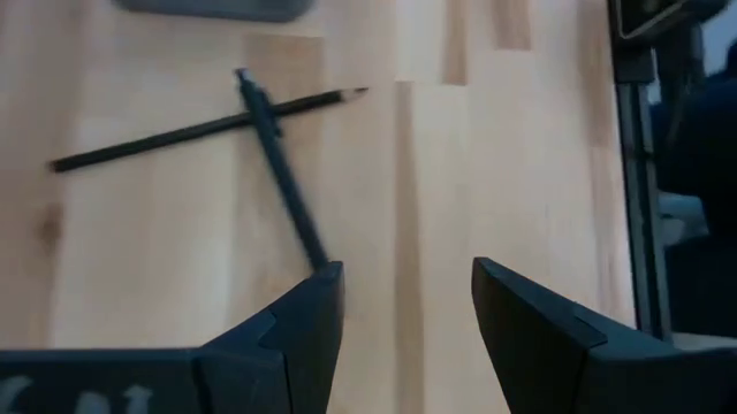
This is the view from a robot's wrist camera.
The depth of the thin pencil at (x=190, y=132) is 8.5 in.
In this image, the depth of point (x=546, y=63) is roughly 10.0 in.
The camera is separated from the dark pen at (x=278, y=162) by 8.4 in.
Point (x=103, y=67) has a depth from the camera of 8.6 in.
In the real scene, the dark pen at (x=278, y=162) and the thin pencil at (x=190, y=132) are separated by 2.1 in, point to point.
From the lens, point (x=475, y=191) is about 9.2 in away.
